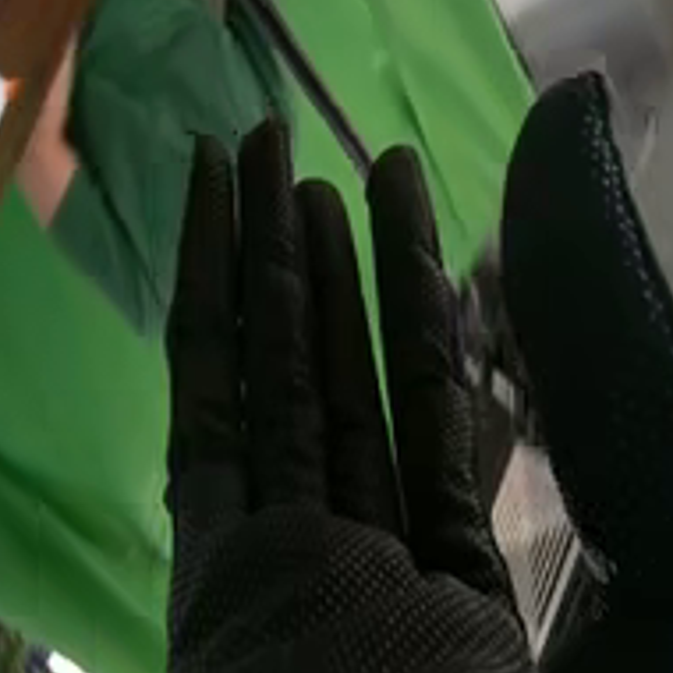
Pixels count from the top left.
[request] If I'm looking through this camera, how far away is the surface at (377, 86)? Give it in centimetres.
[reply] 137.3 cm
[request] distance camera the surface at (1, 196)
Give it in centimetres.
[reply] 33.4 cm
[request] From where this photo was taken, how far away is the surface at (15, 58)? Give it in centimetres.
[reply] 28.3 cm
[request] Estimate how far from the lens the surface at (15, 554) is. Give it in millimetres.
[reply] 1124 mm
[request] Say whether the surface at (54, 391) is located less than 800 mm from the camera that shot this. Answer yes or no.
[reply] No
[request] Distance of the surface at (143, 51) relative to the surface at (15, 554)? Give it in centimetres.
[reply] 94.2 cm
